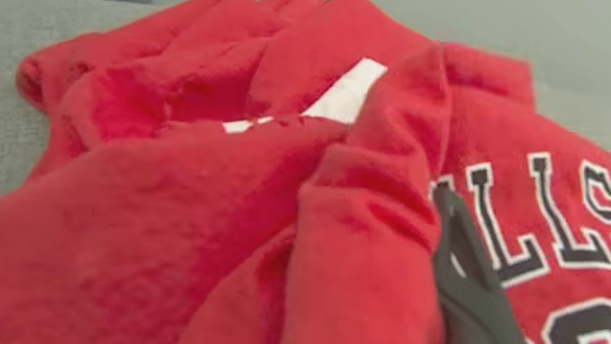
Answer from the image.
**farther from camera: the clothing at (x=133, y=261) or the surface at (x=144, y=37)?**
the surface at (x=144, y=37)

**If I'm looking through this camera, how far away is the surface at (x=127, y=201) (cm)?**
12.7 centimeters

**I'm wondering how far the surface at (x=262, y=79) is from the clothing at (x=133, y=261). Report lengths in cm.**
8.5 centimeters

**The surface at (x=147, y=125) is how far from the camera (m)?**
0.188 meters

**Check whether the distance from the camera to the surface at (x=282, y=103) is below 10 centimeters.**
nope

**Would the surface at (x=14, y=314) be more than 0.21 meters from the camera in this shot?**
nope

